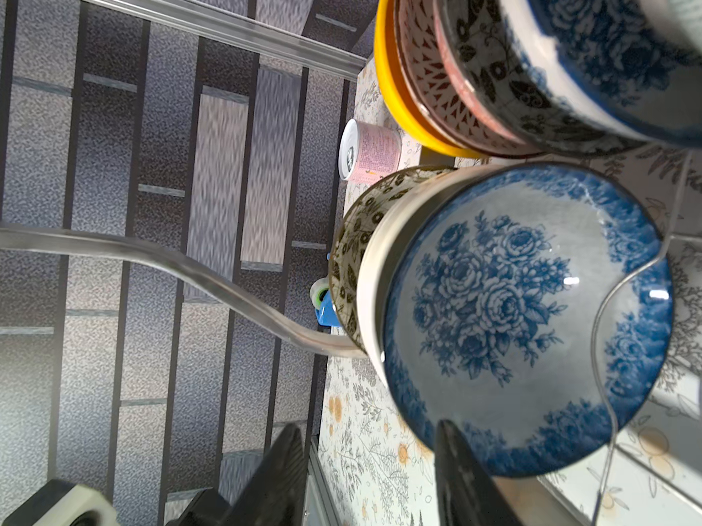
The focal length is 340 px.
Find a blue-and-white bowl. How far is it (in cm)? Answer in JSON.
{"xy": [524, 321], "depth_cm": 17.6}
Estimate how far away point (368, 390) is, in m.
0.474
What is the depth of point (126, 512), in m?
0.610
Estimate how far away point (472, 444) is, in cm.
14.4
